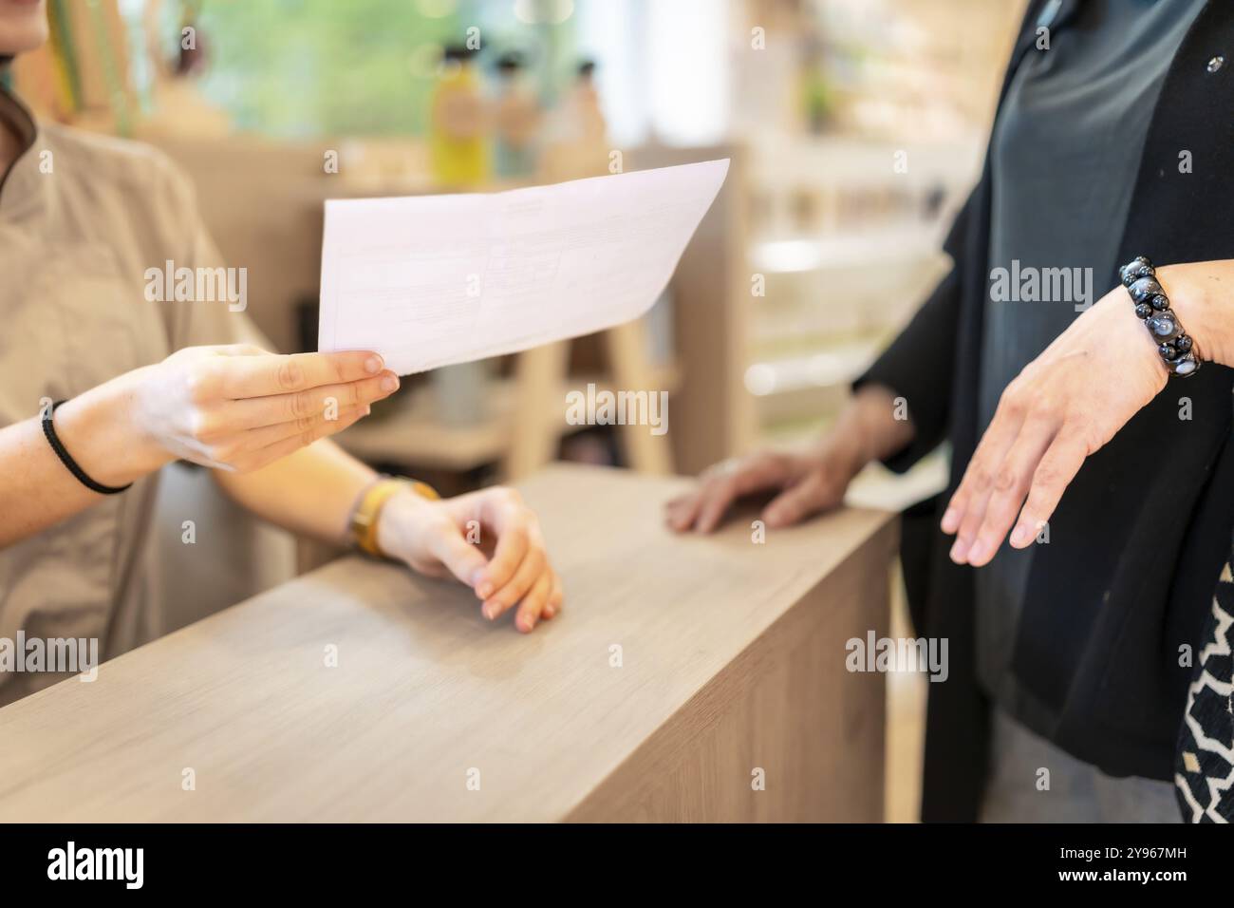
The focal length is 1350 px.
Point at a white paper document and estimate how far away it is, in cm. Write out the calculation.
Position in the image: (504, 263)
Edges: (322, 304), (715, 197)
Size in pixels = sqrt((715 - 322)**2 + (304 - 197)**2) = 407 px
True size ~ 23.9 cm
Distance = focal length * true size / size in pixels = 1350 * 23.9 / 407 = 79.3 cm
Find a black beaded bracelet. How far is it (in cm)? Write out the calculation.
Position in the image: (1159, 316)
Edges: (1131, 261), (1189, 374)
Size in pixels = sqrt((1189 - 1131)**2 + (374 - 261)**2) = 127 px
True size ~ 7.6 cm
Distance = focal length * true size / size in pixels = 1350 * 7.6 / 127 = 80.8 cm
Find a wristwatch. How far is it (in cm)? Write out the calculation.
Position in the image: (375, 505)
Edges: (352, 540), (408, 480)
Size in pixels = sqrt((408 - 352)**2 + (540 - 480)**2) = 82 px
True size ~ 6.2 cm
Distance = focal length * true size / size in pixels = 1350 * 6.2 / 82 = 102.1 cm
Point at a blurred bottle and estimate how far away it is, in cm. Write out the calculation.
Position in the image: (458, 122)
Edges: (457, 46), (460, 188)
Size in pixels = sqrt((460 - 457)**2 + (188 - 46)**2) = 142 px
True size ~ 18.6 cm
Distance = focal length * true size / size in pixels = 1350 * 18.6 / 142 = 176.8 cm
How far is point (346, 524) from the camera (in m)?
1.020
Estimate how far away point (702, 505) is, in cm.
108.4
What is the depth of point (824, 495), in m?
1.094
